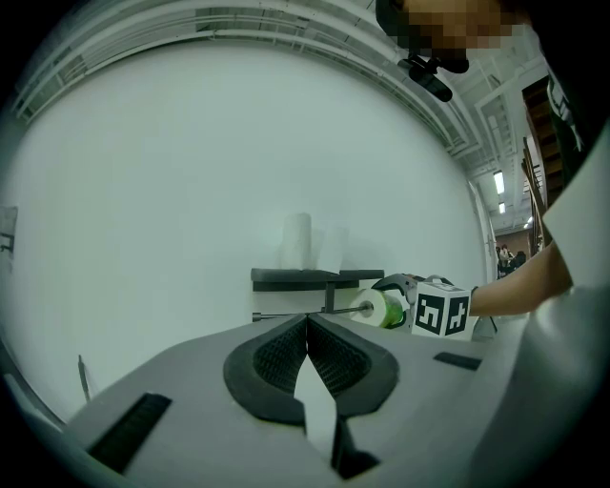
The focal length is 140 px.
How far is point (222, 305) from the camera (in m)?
0.264
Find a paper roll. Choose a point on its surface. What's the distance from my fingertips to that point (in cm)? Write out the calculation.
Where the fingertips would meet: at (315, 309), depth: about 11.0 cm
Paper roll: at (295, 252), depth: about 23.9 cm
Ahead = object depth - fingertip depth = 23.9 - 11.0 = 12.9 cm
Right of the fingertips: about -2.4 cm
Down from the fingertips: about -3.9 cm
Straight-line distance = sqrt(ahead^2 + right^2 + down^2) = sqrt(12.9^2 + (-2.4)^2 + (-3.9)^2) = 13.7 cm
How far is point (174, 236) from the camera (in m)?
0.249
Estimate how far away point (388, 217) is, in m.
0.476
